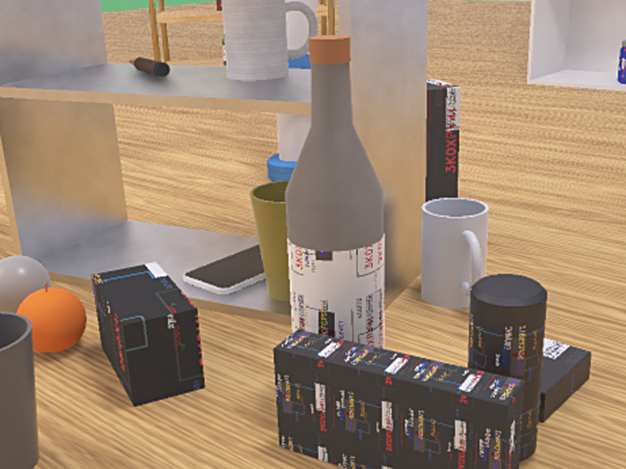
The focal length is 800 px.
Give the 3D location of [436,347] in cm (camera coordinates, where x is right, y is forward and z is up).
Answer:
(11.9, 76.7, -10.9)

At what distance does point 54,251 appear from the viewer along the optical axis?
40.39 inches

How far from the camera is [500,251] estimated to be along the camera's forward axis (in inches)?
39.50

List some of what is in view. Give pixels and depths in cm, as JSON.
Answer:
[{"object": "mug", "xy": [260, 34], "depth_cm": 86.2}, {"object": "ball", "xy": [14, 282], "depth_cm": 83.6}, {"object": "box", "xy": [148, 332], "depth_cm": 67.2}, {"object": "bottle", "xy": [335, 212], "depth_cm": 58.9}]

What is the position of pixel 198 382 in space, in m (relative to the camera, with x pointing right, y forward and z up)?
(-0.101, 0.707, -0.131)

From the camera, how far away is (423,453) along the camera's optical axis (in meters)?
0.550

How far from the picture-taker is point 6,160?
3.084 ft

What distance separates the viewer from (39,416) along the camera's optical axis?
0.677 meters

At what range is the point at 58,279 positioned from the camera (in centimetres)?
96.2

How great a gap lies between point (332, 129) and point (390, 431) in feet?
0.725

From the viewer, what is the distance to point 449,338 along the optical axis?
2.576 feet

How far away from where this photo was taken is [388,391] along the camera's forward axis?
549 mm
